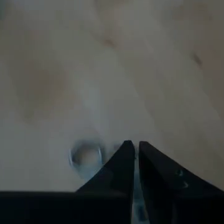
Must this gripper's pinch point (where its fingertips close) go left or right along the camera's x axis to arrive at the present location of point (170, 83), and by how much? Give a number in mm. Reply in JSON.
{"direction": "right", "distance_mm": 30}

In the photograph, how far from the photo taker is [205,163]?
4.87 inches

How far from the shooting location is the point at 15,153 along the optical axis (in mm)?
138

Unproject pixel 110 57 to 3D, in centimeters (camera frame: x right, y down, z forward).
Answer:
(-0.1, -4.3, 16.1)

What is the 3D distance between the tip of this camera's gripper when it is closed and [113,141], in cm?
2.8

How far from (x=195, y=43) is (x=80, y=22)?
0.10 metres

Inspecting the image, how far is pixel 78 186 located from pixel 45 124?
4.9 cm

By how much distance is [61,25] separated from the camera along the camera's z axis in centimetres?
17.8

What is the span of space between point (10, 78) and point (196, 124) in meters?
0.15

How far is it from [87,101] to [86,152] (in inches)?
1.47

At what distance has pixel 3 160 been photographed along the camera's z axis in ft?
0.45

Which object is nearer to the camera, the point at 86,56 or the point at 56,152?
the point at 56,152

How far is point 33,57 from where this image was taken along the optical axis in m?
0.17

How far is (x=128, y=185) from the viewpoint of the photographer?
0.200ft

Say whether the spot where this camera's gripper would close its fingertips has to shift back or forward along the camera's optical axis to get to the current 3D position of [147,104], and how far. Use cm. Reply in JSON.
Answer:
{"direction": "forward", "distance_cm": 3.4}

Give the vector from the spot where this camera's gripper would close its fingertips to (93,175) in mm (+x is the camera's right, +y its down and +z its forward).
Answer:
(-24, 22, 19)

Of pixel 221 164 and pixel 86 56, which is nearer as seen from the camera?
pixel 221 164

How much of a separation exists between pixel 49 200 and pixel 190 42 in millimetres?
161

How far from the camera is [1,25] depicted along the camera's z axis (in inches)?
7.32

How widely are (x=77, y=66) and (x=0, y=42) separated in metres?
0.08

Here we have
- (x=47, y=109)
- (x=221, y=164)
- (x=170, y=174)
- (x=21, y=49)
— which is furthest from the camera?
(x=21, y=49)

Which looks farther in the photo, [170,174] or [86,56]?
[86,56]

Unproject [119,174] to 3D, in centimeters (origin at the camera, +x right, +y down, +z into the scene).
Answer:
(0.2, 2.1, 6.7)

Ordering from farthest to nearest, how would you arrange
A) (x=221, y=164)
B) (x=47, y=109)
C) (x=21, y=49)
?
(x=21, y=49), (x=47, y=109), (x=221, y=164)

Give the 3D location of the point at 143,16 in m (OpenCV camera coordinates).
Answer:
(0.027, -0.083, 0.174)

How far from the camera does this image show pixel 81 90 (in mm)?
152

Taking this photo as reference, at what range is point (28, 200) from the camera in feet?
0.11
